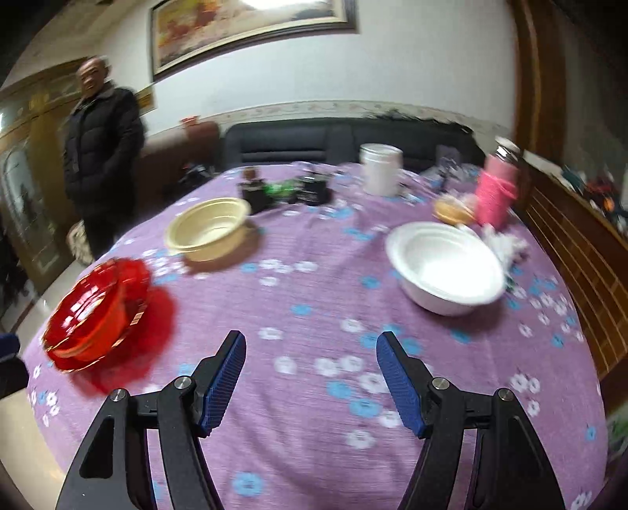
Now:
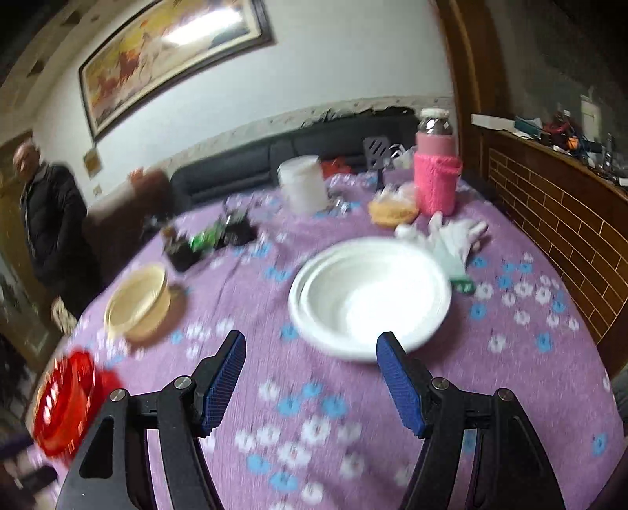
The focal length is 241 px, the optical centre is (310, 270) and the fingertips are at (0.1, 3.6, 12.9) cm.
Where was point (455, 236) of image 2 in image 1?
[503, 245]
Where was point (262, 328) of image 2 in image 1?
[345, 276]
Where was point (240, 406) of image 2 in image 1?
[323, 335]
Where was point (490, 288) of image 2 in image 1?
[523, 291]
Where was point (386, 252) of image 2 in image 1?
[461, 239]
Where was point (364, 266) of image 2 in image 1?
[443, 243]
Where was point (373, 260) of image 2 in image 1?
[450, 241]
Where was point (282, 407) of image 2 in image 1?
[364, 341]
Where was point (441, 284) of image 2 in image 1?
[499, 274]
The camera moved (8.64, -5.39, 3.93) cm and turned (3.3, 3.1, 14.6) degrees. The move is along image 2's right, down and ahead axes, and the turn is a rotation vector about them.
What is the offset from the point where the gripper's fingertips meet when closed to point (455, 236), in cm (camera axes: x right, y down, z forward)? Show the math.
Same point in image 1: (503, 245)
Lens distortion: too large to triangulate
Depth by eye ≈ 28.0 cm
Right of the camera ≈ 19.6 cm
Down from the camera ≈ -4.6 cm
Offset = (right, down, depth) − fingertips = (19.6, -4.6, 28.0) − (0.1, 3.6, 12.9) = (19.5, -8.2, 15.1) cm
Is that point where the fingertips would close? no
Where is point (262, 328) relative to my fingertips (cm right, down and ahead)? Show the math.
Same point in image 1: (345, 276)
Lens distortion: small
Without the rotation = (345, 276) rotated by (-3.3, -3.1, -14.6) degrees = (334, 282)
Parallax in x = 334 − 262 = 72 px
Pixels from centre = 334 − 310 = 24 px
Depth = (focal length × move right − pixels from centre × move ahead) / parallax = (241 × 8.64 − 24 × 3.93) / 72 = (2082.24 − 94.32) / 72 = 1987.92 / 72 = 27.6 cm
Right of the camera ≈ -5.7 cm
Down from the camera ≈ 6.9 cm
Offset = (right, down, depth) − fingertips = (-5.7, 6.9, 27.6) − (0.1, 3.6, 12.9) = (-5.8, 3.3, 14.7) cm
Is that point where the fingertips would close? no
